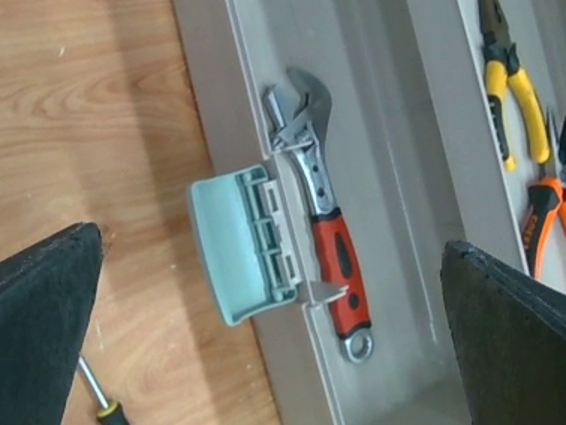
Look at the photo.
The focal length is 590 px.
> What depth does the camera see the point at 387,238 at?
Approximately 0.55 metres.
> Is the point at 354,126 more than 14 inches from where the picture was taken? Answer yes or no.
Yes.
